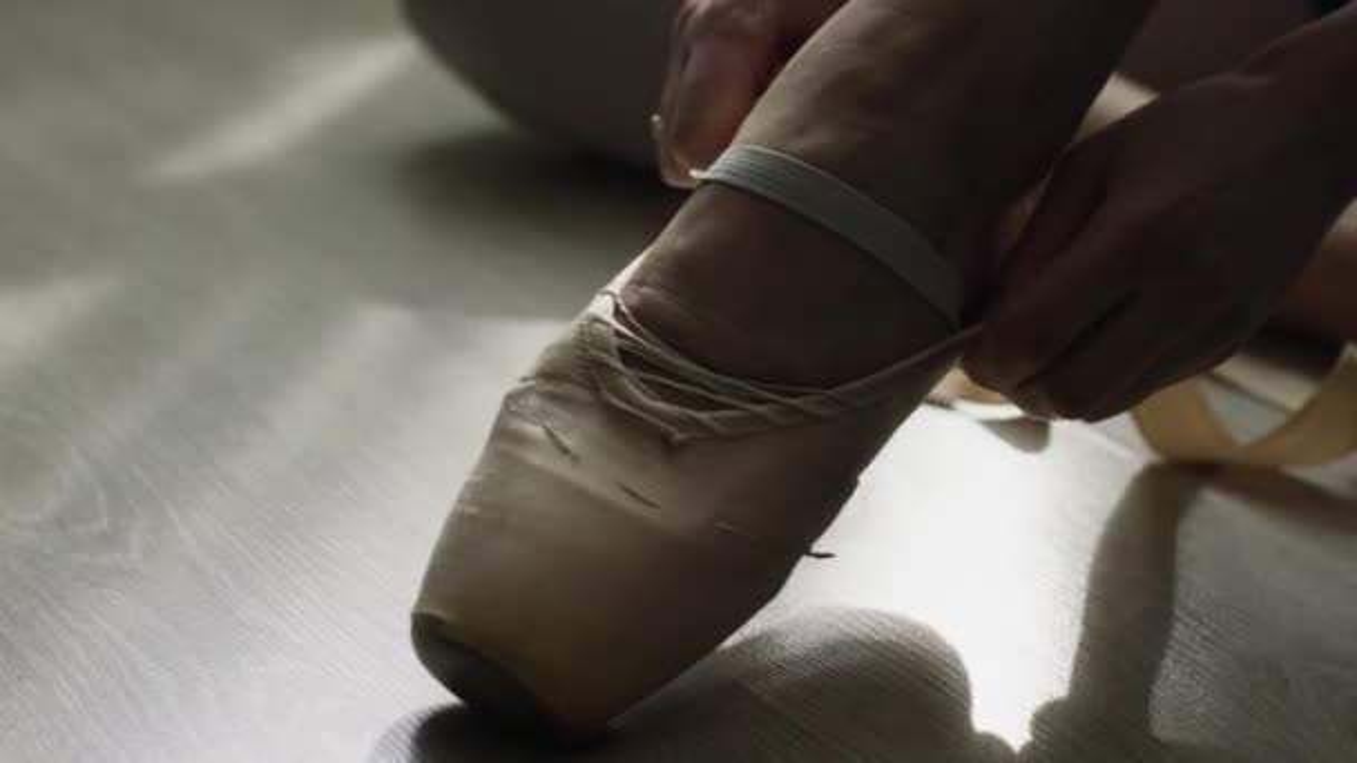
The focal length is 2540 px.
Taking depth into account, the elastic strap on ankle at (842, 219) and the ballet pointe shoe at (637, 518) are 94 millimeters apart.
In camera coordinates, the ballet pointe shoe has a depth of 610 millimeters.
From the viewpoint of this photo, the elastic strap on ankle is 639 millimeters away.
The scene depth at the spot at (1208, 288) is 640 millimeters.
The camera's distance to the spot at (829, 320) comes out to 640 millimeters.
The distance from the spot at (916, 587) to the spot at (829, 320) is 114 millimeters.
The spot at (181, 648) is at a depth of 655 millimeters.
